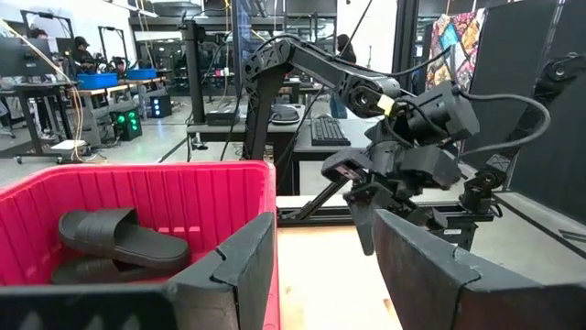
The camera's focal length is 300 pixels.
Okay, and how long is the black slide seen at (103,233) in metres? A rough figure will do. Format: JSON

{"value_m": 0.23}

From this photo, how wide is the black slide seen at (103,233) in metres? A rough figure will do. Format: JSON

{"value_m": 0.09}

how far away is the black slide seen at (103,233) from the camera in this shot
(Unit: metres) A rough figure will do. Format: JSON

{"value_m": 0.50}

